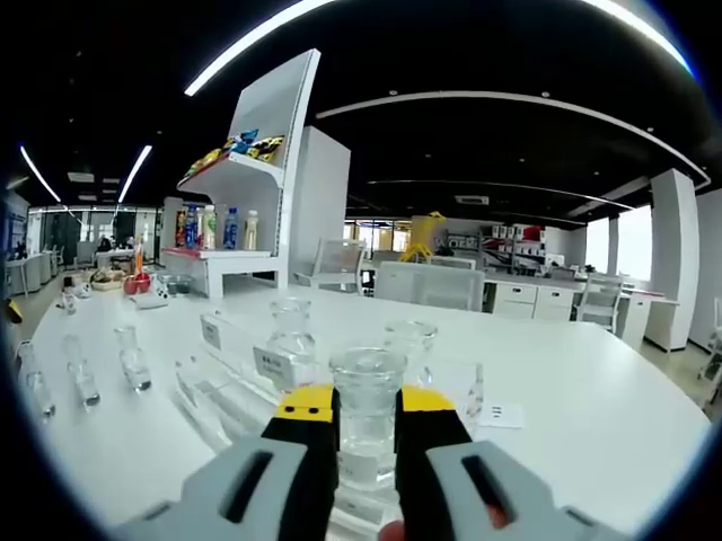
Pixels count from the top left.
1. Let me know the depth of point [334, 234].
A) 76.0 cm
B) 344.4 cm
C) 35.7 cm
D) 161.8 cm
B
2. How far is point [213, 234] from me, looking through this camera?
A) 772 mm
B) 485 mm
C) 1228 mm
A
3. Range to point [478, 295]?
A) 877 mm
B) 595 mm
A
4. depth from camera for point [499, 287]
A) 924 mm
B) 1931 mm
B
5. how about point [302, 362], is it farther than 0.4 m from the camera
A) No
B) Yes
A
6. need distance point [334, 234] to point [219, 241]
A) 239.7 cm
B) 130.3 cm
A
